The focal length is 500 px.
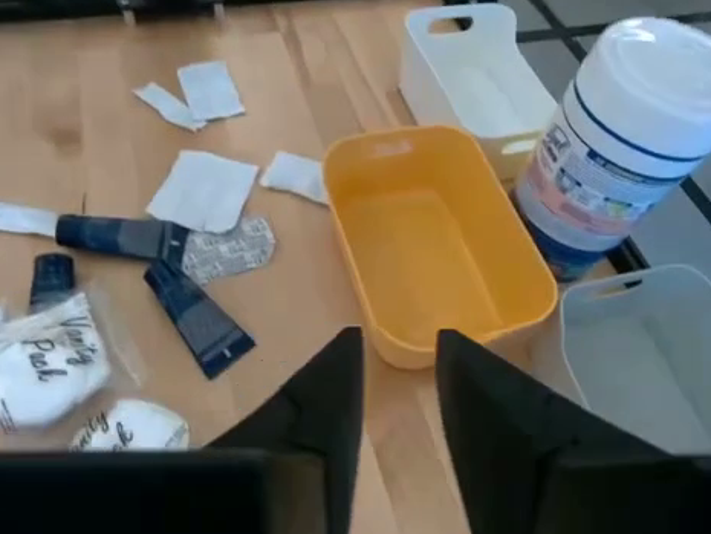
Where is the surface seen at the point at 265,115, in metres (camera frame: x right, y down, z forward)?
(-0.099, -0.165, 0.543)

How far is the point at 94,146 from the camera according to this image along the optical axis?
0.494 m

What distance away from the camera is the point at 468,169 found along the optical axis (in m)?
0.454

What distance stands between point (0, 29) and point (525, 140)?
1.948 ft

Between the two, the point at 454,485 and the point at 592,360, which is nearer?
the point at 454,485

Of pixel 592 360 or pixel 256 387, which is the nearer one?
pixel 256 387

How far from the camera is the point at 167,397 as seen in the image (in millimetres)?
380

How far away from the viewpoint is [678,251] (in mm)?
1612

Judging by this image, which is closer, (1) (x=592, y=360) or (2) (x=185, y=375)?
(2) (x=185, y=375)

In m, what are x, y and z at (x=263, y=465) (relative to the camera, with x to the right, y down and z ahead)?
(-0.006, 0.014, 0.035)

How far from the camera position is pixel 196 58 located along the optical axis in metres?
0.577

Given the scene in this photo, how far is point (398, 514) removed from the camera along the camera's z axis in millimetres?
356

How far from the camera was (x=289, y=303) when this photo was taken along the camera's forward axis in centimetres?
43.2

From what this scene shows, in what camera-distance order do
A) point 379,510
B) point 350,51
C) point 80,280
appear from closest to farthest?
point 379,510 → point 80,280 → point 350,51

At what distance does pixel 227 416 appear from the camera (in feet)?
1.239

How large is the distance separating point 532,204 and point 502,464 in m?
0.371

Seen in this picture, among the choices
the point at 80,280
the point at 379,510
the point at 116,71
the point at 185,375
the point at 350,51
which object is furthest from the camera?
the point at 350,51

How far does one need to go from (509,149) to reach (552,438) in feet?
1.468

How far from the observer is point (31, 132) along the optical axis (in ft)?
1.622

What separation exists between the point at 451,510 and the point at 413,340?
13.3 centimetres

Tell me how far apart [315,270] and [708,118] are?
1.013 ft

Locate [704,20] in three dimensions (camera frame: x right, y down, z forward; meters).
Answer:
(1.687, -1.190, 2.369)

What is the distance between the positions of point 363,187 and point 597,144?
214 millimetres
